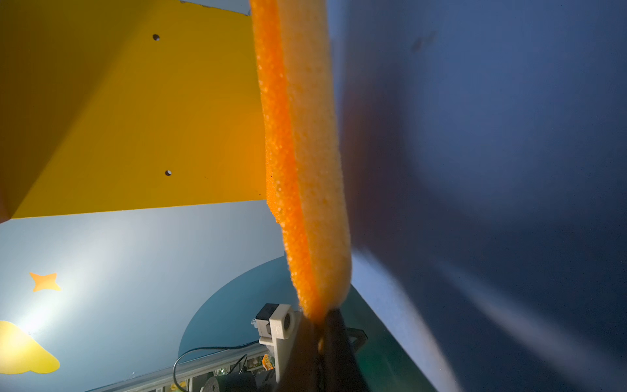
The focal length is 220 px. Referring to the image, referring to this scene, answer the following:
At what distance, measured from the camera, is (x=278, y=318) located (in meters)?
0.29

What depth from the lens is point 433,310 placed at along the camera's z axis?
75 millimetres

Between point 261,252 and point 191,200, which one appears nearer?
point 191,200

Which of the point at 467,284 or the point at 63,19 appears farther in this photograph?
the point at 63,19

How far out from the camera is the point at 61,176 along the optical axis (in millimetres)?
210

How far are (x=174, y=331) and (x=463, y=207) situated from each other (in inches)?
34.11

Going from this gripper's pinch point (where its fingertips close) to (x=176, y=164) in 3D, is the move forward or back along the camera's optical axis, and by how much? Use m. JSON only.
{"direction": "forward", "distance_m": 0.147}

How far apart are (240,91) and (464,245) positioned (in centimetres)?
25.6

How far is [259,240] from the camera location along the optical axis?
2.174 ft

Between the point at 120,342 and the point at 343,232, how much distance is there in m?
0.87

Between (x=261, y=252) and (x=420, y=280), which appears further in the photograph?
(x=261, y=252)

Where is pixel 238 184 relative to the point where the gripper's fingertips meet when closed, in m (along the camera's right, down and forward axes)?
(-0.092, -0.045, 0.174)

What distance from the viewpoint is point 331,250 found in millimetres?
78

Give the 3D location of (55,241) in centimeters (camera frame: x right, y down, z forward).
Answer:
(-57.7, 13.1, 48.8)

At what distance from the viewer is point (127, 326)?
0.60 meters

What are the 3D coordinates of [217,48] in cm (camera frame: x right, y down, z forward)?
(-10.7, -13.3, 23.9)

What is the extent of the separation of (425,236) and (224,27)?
27.3cm

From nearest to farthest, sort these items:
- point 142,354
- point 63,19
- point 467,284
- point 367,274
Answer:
point 467,284, point 367,274, point 63,19, point 142,354

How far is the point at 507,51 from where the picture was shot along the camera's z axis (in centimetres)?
5.0

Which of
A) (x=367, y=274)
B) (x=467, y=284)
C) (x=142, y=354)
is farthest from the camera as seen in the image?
(x=142, y=354)

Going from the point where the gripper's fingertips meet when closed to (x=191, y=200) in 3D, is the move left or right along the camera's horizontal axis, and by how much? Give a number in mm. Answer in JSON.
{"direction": "left", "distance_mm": 142}

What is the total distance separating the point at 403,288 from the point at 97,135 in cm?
29.2

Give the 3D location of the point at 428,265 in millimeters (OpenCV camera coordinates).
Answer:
(40, 28, 77)

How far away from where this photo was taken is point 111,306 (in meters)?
0.57

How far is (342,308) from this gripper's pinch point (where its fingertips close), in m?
0.32

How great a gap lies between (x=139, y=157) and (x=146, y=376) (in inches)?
31.60

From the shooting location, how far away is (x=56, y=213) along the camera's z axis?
0.21 meters
